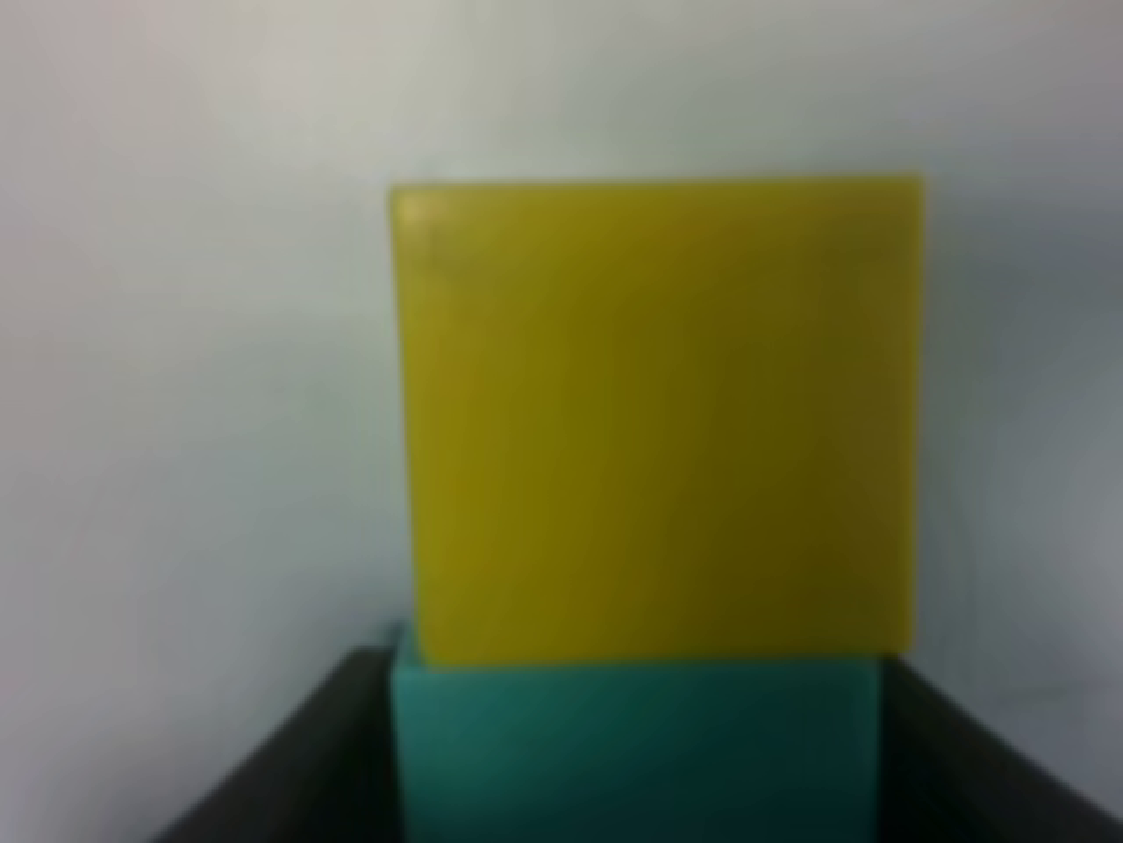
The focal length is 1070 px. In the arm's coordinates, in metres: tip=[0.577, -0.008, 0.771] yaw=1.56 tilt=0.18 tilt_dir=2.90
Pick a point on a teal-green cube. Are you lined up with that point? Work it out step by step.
Teal-green cube: at (632, 747)
Spot straight below the gripper: (587, 689)
Offset right in the image ≈ 0.002 m
Offset up in the image ≈ 0.006 m (measured in the arm's xy plane; from this camera angle, the point appears below the landing spot)
Image right, in the arm's axes = (cos(yaw), sin(yaw)) = (cos(1.56), sin(1.56)) = (0.011, 1.000)
Image up, in the arm's axes = (-sin(yaw), cos(yaw)) = (-1.000, 0.011)
Move = offset right × image right + offset up × image up = 0.002 × (0.011, 1.000) + 0.006 × (-1.000, 0.011) = (-0.006, 0.002) m
Target = tip + move = (0.577, -0.008) + (-0.006, 0.002) = (0.571, -0.006) m
Distance to move = √((-0.006)² + 0.002²) = 0.006 m
Lined up (within 0.02 m)? 0.006 < 0.02, so yes
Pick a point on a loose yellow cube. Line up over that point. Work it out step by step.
Loose yellow cube: at (658, 413)
Spot straight below the gripper: (587, 689)
Offset right in the image ≈ 0.004 m
Offset up in the image ≈ 0.036 m
Image right, in the arm's axes = (cos(yaw), sin(yaw)) = (cos(1.56), sin(1.56)) = (0.011, 1.000)
Image up, in the arm's axes = (-sin(yaw), cos(yaw)) = (-1.000, 0.011)
Move = offset right × image right + offset up × image up = 0.004 × (0.011, 1.000) + 0.036 × (-1.000, 0.011) = (-0.036, 0.004) m
Target = tip + move = (0.577, -0.008) + (-0.036, 0.004) = (0.541, -0.004) m
Distance to move = √((-0.036)² + 0.004²) = 0.036 m
Lined up to begin with (within 0.02 m)? 0.036 ≥ 0.02, so no
